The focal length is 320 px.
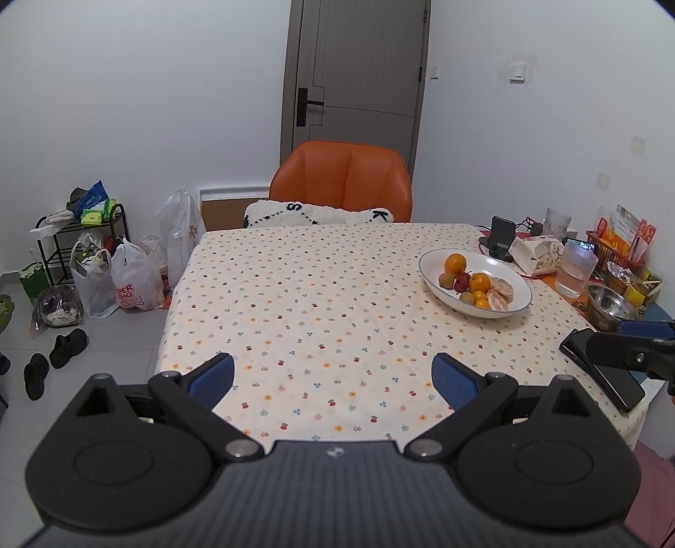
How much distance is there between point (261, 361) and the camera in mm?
350

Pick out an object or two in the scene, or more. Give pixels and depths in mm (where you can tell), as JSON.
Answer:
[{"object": "table", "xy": [295, 304], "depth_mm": 456}, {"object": "steel bowl", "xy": [611, 301]}]

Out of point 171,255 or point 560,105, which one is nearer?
point 560,105

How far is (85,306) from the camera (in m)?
1.348

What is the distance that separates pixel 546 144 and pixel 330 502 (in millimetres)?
1375

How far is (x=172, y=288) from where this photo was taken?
64.34 inches

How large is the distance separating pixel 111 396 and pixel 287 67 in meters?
1.895

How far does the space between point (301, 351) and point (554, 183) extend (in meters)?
1.168

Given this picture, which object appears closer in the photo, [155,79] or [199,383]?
[199,383]

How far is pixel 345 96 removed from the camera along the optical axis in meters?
1.654

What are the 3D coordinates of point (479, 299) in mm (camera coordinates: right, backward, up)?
(227, -458, -27)

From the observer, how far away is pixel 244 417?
28.0cm

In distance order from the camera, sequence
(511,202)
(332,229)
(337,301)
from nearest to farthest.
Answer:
(337,301)
(332,229)
(511,202)

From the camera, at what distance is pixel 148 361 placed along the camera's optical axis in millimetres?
1237

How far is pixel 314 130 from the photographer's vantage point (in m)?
1.720

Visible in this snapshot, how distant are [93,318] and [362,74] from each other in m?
2.134

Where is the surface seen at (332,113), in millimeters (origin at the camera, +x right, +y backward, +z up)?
(-14, -1688, 1007)

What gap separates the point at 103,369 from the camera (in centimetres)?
112.4
